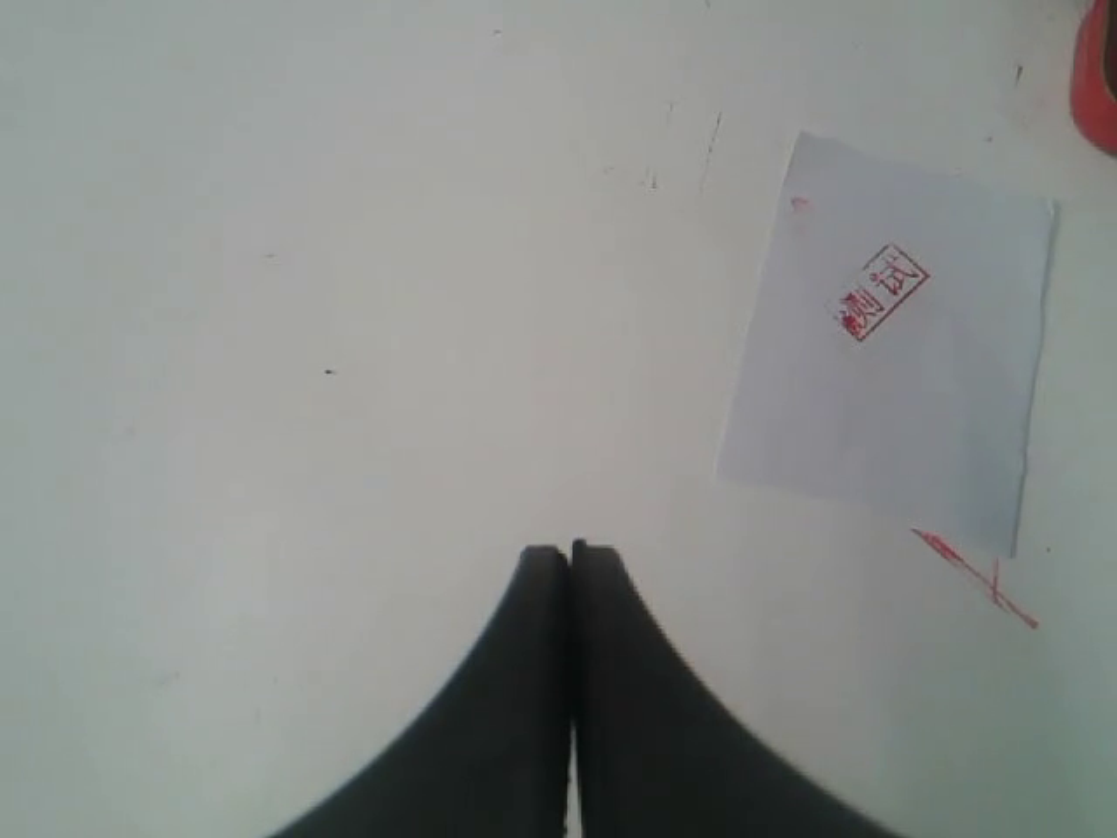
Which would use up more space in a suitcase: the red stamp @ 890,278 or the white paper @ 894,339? the white paper
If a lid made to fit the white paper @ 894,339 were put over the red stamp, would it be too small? no
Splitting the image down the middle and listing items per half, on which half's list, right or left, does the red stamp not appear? left
